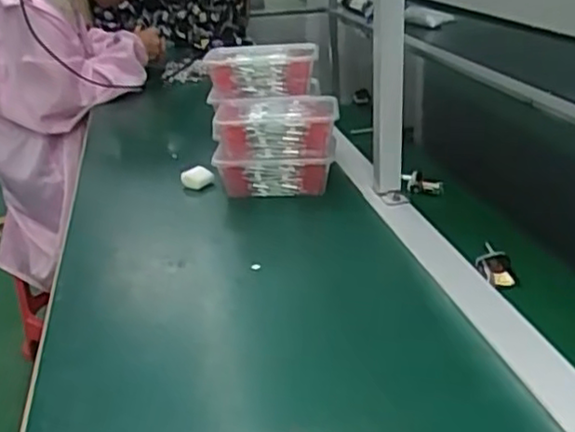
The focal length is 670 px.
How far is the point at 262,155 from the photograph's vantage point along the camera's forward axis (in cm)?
88.4

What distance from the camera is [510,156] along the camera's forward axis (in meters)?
1.502

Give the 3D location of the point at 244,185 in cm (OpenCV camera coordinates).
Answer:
(-5.9, -4.0, 91.3)

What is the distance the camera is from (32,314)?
5.855ft

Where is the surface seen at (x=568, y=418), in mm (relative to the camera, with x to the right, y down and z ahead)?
(212, 153, 490)

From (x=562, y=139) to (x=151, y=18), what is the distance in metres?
1.198

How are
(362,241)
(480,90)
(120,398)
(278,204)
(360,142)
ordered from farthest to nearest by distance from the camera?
(480,90)
(360,142)
(278,204)
(362,241)
(120,398)

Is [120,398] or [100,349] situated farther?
[100,349]

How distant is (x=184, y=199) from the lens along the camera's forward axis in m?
0.941

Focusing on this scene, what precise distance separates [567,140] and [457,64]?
0.377 m

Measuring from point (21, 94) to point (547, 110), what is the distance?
105.4cm

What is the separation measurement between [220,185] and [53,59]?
0.624 meters

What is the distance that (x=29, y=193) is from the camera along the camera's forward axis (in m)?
1.531

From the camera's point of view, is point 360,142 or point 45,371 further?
point 360,142

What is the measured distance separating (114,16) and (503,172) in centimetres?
115.0

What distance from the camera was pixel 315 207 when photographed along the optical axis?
875 millimetres

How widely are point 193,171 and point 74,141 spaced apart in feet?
2.174

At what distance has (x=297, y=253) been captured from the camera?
30.63 inches

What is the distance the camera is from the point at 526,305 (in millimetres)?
663

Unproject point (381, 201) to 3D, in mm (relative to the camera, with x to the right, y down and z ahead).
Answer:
(124, -18, 878)

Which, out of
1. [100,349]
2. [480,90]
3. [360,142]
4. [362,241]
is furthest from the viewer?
[480,90]

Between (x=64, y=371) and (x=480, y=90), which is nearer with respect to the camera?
(x=64, y=371)

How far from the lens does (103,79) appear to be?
139.7cm
